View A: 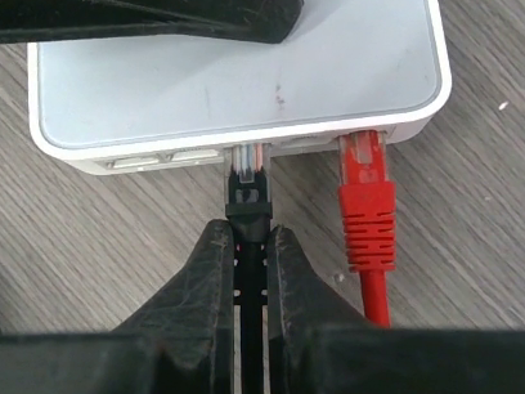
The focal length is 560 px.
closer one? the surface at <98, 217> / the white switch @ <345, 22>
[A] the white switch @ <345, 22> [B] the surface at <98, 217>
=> [A] the white switch @ <345, 22>
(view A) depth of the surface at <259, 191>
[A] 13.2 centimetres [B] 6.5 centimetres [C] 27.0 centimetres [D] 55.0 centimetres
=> [A] 13.2 centimetres
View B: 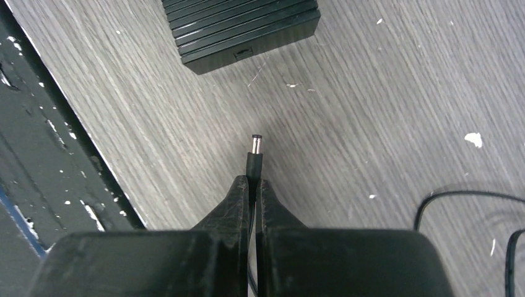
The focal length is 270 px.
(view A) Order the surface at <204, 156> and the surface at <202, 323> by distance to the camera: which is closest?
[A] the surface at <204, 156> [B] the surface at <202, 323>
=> [B] the surface at <202, 323>
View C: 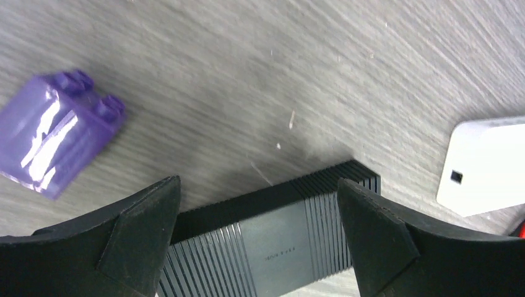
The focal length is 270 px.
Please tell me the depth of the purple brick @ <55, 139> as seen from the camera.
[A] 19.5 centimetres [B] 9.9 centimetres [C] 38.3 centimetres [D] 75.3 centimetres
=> [B] 9.9 centimetres
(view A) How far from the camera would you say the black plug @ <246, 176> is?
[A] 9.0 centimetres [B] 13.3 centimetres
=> [B] 13.3 centimetres
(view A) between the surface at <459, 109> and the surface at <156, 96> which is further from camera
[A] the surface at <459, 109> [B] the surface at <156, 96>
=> [A] the surface at <459, 109>
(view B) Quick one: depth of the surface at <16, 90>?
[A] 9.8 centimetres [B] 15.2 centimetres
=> [B] 15.2 centimetres
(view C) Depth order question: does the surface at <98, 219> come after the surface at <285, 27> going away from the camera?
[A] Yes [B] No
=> [B] No
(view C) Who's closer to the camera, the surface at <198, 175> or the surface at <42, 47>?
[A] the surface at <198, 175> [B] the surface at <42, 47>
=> [B] the surface at <42, 47>
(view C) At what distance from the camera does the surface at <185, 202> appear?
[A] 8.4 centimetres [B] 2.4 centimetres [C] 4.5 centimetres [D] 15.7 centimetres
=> [D] 15.7 centimetres
